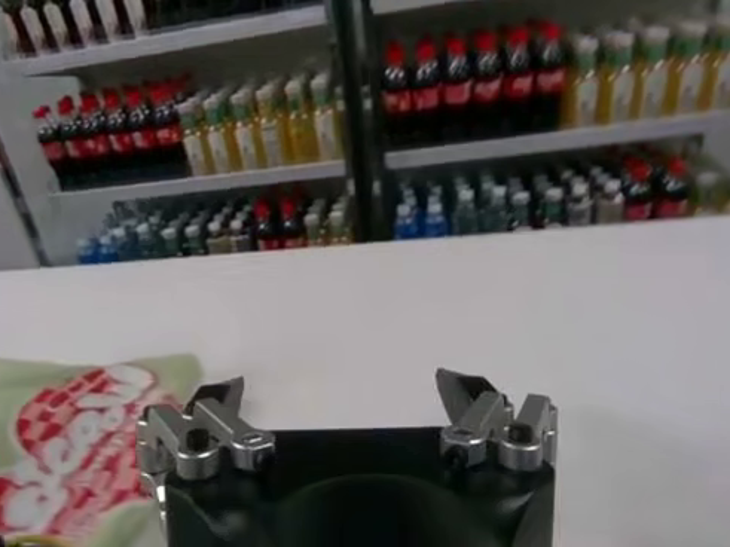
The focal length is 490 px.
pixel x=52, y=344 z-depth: 48.3 centimeters
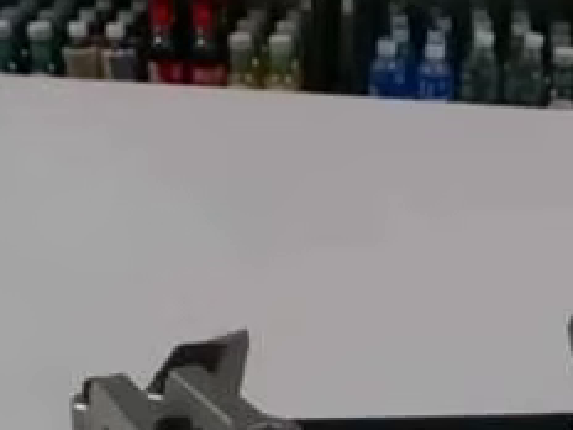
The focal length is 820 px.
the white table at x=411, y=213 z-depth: 51.3 centimeters
